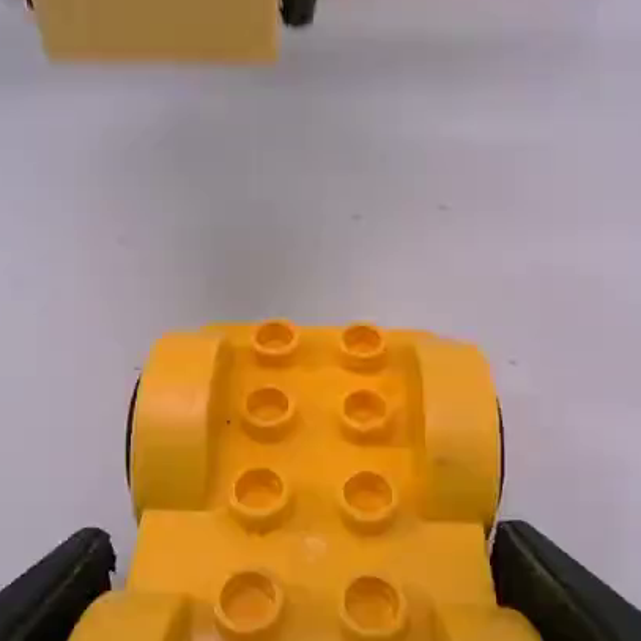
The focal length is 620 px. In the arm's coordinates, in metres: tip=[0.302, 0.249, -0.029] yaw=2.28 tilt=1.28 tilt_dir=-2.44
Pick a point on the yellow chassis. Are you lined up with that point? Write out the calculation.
Yellow chassis: pixel (315, 405)
Spot straight below the gripper: (307, 559)
Gap right in the picture ~ 0.002 m
Gap up in the picture ~ 0.021 m
Picture right, in the arm's axes = (cos(yaw), sin(yaw)) = (cos(2.28), sin(2.28)) = (-0.651, 0.759)
Picture up, in the arm's axes = (-sin(yaw), cos(yaw)) = (-0.759, -0.651)
Move = gap right * picture right + gap up * picture up = 0.002 * (-0.651, 0.759) + 0.021 * (-0.759, -0.651) = (-0.017, -0.012) m
Target = tip + move = (0.302, 0.249) + (-0.017, -0.012) = (0.285, 0.237) m
Distance to move = sqrt((-0.017)**2 + (-0.012)**2) = 0.021 m
Lined up (within 0.02 m)? 0.021 >= 0.02, so no
